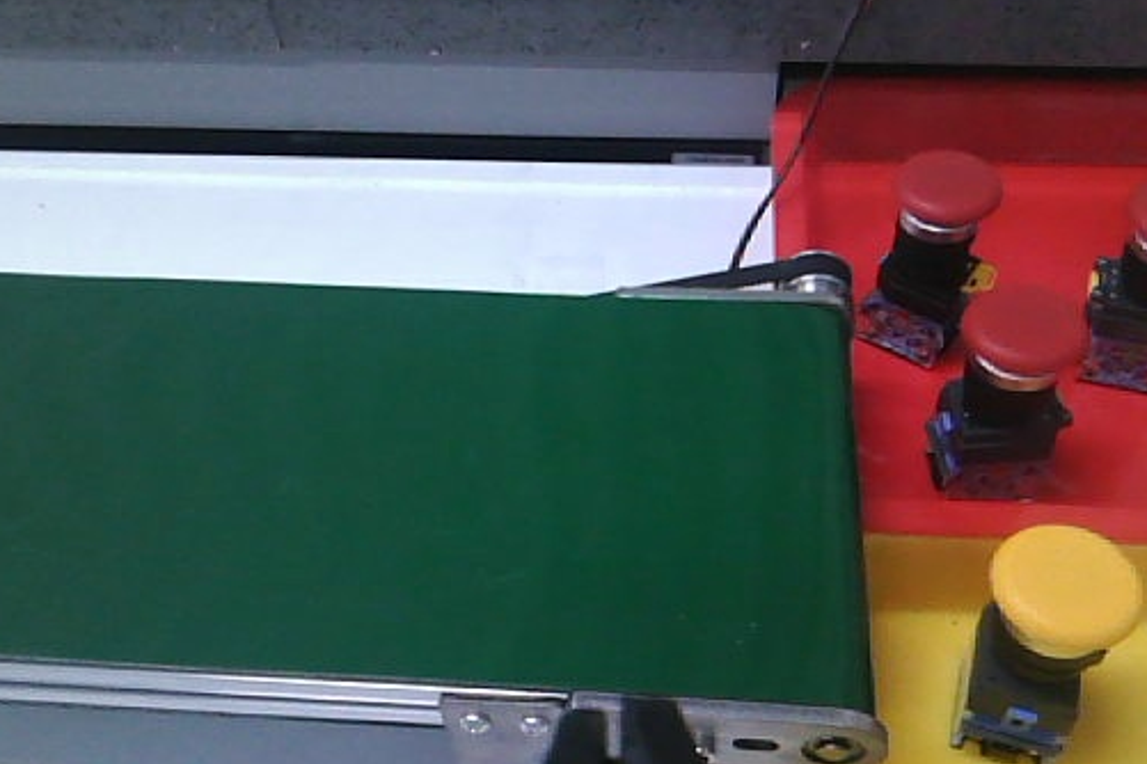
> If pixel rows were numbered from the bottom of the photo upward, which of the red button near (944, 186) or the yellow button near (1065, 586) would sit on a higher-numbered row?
the red button
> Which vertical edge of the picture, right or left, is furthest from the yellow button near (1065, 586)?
left
